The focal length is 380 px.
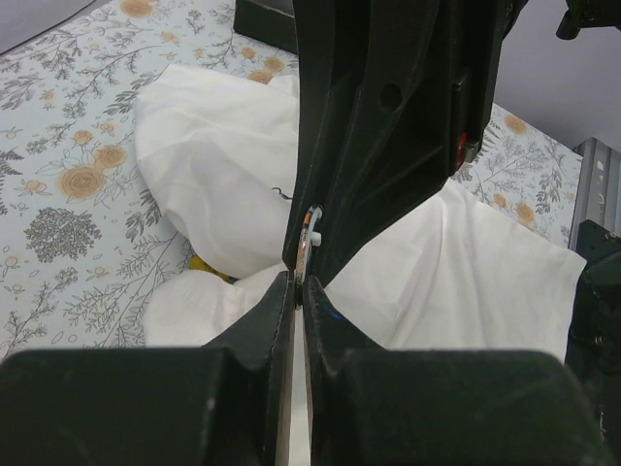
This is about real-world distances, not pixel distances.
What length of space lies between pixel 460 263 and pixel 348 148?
357 mm

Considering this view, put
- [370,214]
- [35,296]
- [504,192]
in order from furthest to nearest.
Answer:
[504,192]
[35,296]
[370,214]

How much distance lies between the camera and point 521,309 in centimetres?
44.2

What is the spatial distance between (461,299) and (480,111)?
0.314 meters

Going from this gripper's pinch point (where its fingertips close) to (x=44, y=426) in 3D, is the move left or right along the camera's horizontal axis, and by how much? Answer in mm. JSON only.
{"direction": "left", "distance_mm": 19}

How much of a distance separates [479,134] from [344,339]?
0.125 m

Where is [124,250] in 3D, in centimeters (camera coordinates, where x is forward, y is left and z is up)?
(35.9, 16.9, -1.4)

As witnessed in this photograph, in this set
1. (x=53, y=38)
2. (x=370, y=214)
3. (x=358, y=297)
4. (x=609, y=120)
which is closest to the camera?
(x=370, y=214)

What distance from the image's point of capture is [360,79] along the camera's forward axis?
0.143 m

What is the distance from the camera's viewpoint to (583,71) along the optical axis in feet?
1.887

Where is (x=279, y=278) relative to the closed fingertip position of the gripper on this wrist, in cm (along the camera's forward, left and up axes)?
(-1.5, 0.7, 0.3)

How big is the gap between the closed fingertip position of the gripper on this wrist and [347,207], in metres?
0.035

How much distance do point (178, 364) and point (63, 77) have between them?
1.704ft

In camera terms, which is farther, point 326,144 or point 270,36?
point 270,36

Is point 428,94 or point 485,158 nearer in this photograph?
point 428,94

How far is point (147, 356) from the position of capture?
34 mm

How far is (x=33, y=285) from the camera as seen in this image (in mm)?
325

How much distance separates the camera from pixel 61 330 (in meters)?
0.315

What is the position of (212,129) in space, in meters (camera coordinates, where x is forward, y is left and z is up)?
(0.445, 0.105, 0.125)

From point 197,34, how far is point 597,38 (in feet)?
1.858

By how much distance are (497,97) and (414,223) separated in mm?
362

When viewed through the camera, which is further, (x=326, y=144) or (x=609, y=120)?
(x=609, y=120)

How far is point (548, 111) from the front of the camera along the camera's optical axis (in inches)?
25.11

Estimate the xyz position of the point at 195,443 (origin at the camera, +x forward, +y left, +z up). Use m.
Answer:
(0.029, 0.008, -0.016)

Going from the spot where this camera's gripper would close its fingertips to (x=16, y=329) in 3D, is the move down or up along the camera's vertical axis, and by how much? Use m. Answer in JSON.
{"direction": "down", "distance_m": 0.058}

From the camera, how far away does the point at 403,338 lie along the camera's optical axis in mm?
385

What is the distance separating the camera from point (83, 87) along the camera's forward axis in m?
0.434
